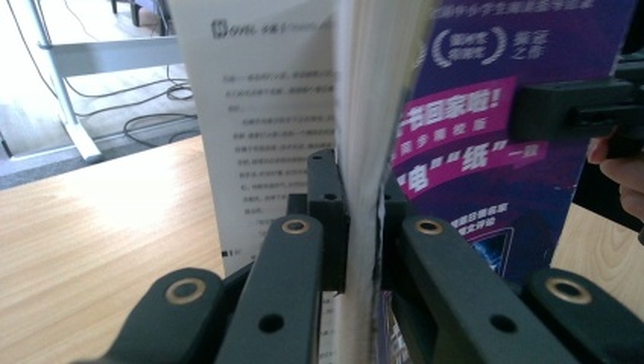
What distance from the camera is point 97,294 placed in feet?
0.857

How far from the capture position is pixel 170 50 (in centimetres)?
170.0

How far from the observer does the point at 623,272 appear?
1.149ft

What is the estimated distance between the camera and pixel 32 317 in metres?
0.242

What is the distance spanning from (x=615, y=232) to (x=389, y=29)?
1.636ft

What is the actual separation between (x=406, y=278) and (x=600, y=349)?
0.035 meters

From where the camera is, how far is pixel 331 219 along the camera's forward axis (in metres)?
0.081

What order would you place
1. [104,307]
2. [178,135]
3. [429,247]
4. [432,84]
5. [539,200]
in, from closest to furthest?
[429,247] → [432,84] → [539,200] → [104,307] → [178,135]

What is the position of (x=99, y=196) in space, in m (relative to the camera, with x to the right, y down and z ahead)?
(-0.240, 0.016, 0.355)

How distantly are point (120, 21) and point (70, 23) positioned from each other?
1.211 ft

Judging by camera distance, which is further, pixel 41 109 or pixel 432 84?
pixel 41 109

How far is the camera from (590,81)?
0.138 meters

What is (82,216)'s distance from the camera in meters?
0.329

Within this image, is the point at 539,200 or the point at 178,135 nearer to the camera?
the point at 539,200

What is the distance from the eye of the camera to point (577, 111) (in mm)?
133

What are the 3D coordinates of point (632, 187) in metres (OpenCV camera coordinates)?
(0.170, 0.003, 0.177)

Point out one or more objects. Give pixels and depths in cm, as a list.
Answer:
- magazine (456, 120): 13.6 cm

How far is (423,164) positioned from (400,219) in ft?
0.231
